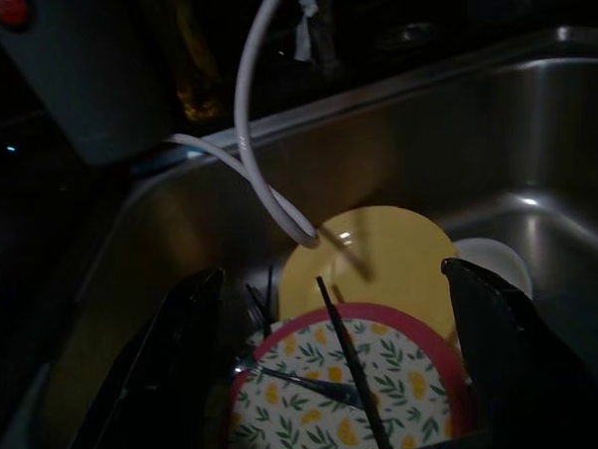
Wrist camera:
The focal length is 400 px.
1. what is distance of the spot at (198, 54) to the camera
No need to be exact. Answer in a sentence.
From where the picture was taken, the spot at (198, 54) is about 18 in away.
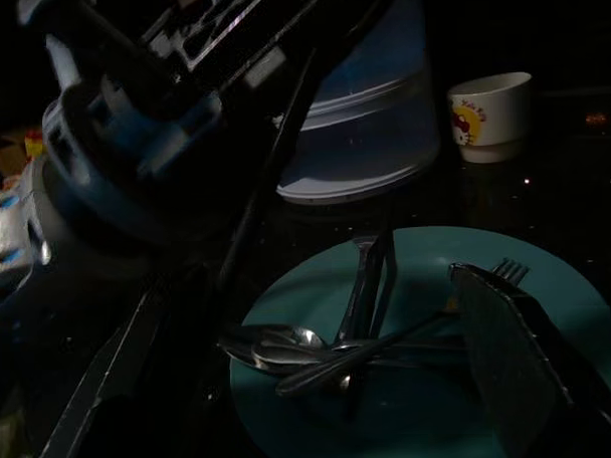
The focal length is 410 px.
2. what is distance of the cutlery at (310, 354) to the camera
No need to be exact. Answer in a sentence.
From where the picture was taken, the cutlery at (310, 354) is about 10 in away.
